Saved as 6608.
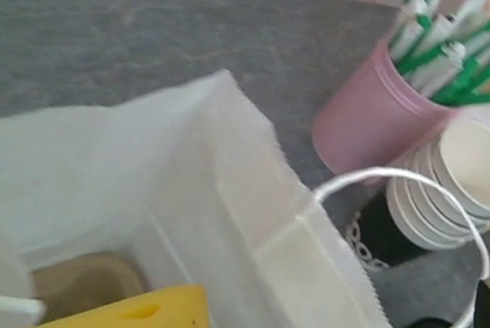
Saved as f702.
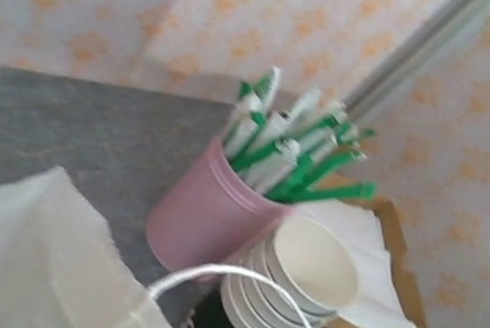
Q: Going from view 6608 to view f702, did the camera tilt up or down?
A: up
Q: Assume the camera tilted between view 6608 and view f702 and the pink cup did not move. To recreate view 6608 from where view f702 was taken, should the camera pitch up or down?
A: down
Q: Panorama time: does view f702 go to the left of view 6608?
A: no
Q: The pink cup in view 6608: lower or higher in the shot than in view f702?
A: higher
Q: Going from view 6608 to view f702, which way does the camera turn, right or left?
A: right
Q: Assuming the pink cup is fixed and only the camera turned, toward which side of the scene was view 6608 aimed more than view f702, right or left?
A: left
